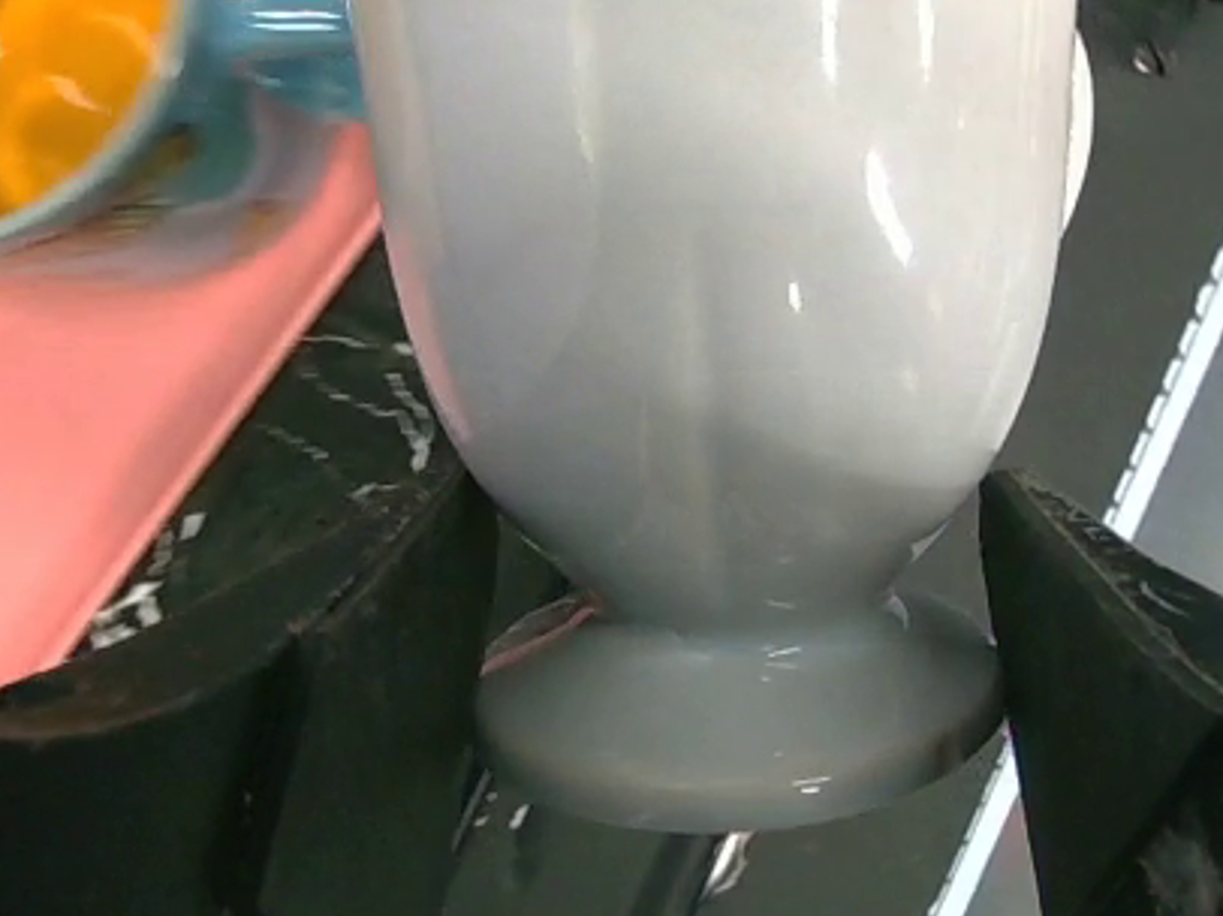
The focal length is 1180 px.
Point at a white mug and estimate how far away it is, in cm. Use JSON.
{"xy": [721, 203], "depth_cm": 9.5}
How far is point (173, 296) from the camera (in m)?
0.276
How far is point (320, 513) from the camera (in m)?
0.285
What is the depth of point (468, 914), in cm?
29.0
